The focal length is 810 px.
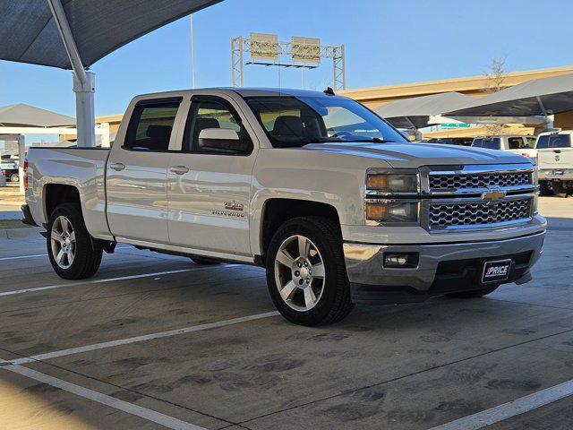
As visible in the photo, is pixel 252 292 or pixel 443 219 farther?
pixel 252 292

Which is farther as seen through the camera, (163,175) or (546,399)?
(163,175)

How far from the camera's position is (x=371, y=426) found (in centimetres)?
417

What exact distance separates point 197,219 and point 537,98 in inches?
1188

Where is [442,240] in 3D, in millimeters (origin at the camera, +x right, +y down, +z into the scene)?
(1150, 188, 5938)

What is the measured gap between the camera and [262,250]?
684 cm

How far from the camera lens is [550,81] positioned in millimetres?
34344

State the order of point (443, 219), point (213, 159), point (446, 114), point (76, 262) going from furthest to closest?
point (446, 114), point (76, 262), point (213, 159), point (443, 219)

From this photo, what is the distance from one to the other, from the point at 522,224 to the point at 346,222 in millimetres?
1578

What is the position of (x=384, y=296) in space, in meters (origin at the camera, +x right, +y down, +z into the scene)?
(0.73, 0.61, 6.01)

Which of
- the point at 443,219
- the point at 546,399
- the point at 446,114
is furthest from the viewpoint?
the point at 446,114

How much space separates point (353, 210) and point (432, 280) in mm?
782

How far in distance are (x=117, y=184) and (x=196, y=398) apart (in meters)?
3.87

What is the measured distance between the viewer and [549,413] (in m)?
4.31

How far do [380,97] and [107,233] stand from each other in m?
60.6

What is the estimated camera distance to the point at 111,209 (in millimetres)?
8266

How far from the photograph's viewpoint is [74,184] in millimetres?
8766

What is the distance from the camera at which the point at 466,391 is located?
4.71 meters

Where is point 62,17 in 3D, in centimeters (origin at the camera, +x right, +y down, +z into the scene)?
(-448, -394, 1611)

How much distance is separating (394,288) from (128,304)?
2.93 meters

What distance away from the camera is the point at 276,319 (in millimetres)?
6918

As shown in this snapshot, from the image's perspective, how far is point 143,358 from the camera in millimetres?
5660

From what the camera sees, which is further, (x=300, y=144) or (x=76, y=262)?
(x=76, y=262)
